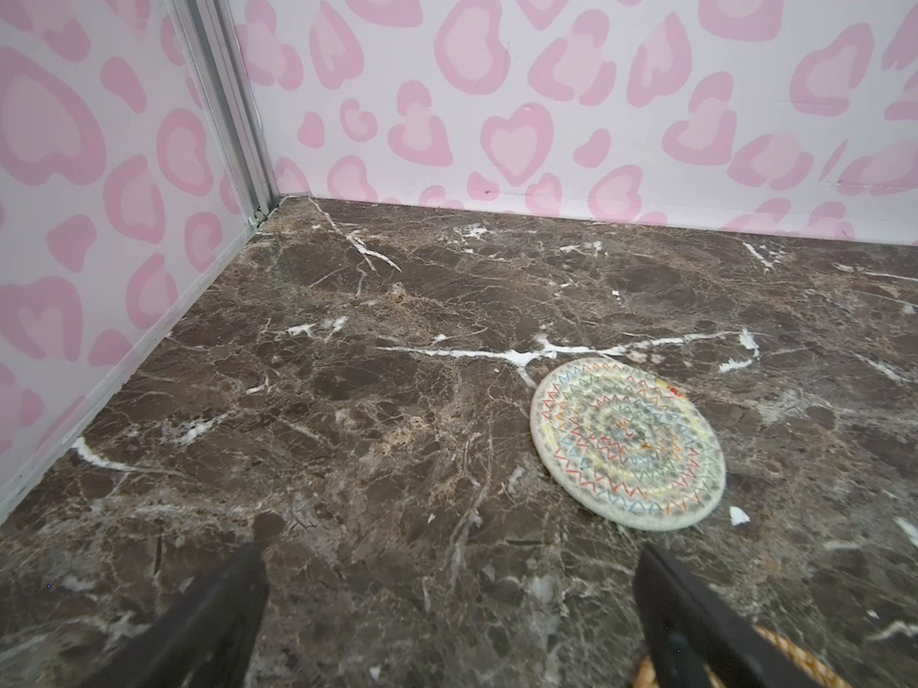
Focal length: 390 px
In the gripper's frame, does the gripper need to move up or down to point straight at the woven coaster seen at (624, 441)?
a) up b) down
b
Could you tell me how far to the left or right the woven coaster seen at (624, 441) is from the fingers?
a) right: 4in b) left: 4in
a
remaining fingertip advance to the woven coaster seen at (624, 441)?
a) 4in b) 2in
a
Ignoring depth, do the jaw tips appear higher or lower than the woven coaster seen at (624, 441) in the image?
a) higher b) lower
b
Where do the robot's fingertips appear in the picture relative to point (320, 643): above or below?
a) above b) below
a
